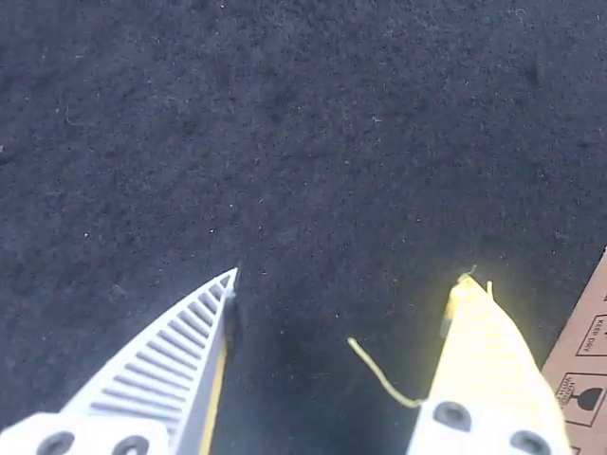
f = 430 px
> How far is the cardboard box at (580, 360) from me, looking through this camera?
approx. 18.3 cm
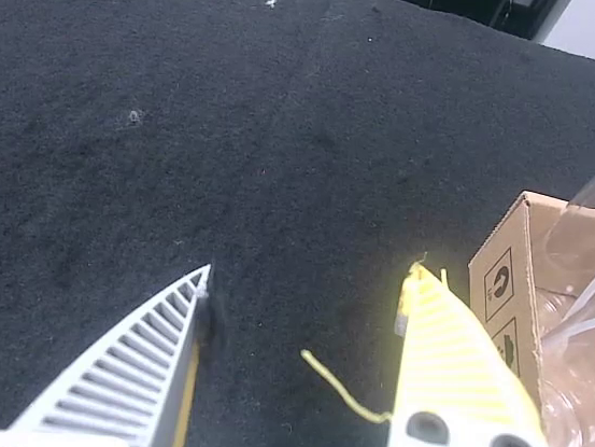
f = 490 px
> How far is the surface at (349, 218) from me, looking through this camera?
approx. 24.7 cm
